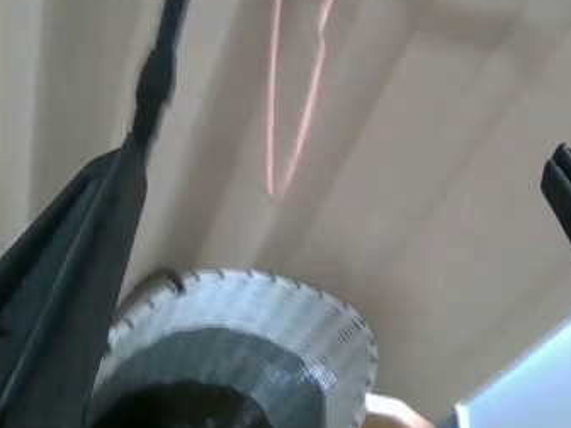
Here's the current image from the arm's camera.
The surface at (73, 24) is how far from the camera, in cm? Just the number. 72.4
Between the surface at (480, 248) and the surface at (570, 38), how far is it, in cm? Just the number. 43.7
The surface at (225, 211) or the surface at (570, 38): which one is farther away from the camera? surface at (225, 211)
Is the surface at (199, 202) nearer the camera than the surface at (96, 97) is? no
